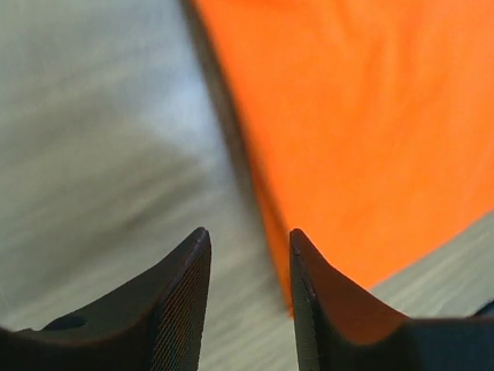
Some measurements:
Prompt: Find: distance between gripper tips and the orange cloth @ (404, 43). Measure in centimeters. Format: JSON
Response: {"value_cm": 10.9}

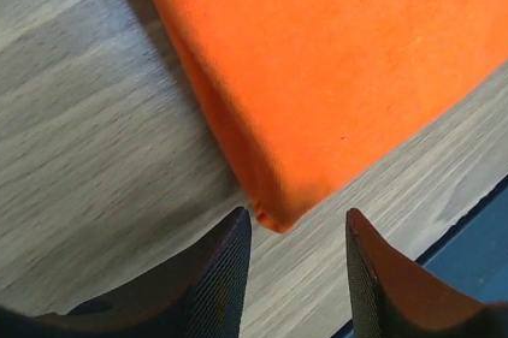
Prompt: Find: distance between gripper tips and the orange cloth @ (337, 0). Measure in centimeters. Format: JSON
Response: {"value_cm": 6.7}

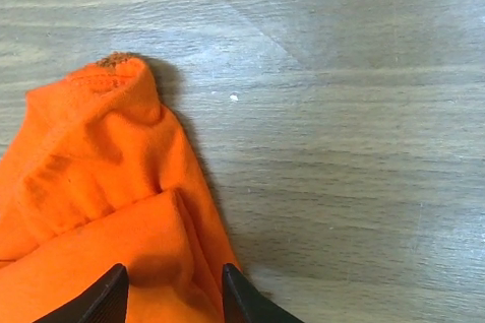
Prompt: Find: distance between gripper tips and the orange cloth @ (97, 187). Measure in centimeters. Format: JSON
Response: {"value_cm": 4.6}

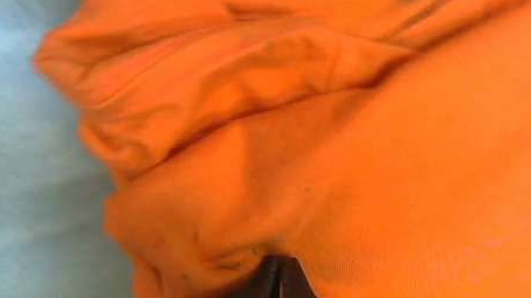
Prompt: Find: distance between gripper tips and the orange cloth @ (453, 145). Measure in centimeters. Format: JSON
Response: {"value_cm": 7.3}

